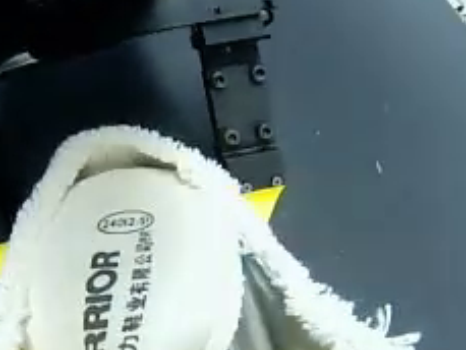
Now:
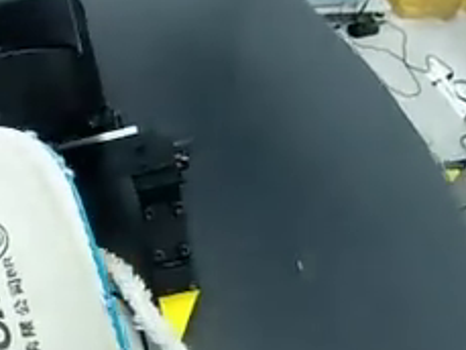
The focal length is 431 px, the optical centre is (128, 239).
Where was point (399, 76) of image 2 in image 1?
hidden
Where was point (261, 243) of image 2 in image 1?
[336, 138]
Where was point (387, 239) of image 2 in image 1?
[463, 146]
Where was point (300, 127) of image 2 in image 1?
[361, 18]
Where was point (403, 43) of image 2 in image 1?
out of view
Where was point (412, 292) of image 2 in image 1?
out of view
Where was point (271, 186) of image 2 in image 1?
[340, 76]
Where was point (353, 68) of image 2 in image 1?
out of view
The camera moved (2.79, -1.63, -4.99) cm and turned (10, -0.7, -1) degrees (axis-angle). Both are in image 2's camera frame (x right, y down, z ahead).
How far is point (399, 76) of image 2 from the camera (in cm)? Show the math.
Match in image 1: hidden, so can't triangulate
Depth by eye ≈ 135.0 cm
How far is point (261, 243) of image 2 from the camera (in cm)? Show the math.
Match in image 1: (336, 138)
Lens distortion: too large to triangulate
Depth by eye ≈ 24.7 cm
